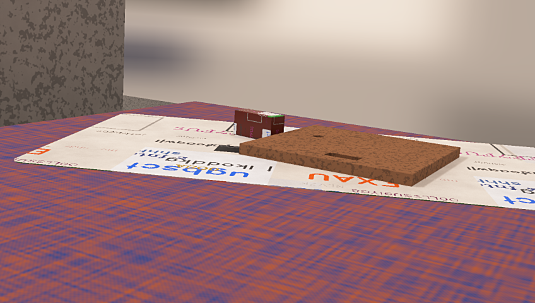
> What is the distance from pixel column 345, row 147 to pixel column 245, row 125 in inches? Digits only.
5
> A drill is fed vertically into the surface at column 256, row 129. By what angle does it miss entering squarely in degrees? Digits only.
90
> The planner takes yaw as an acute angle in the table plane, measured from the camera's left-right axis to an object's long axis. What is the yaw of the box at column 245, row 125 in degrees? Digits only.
40
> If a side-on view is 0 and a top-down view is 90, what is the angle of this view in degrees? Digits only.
12
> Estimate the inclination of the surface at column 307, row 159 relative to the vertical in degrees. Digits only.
1
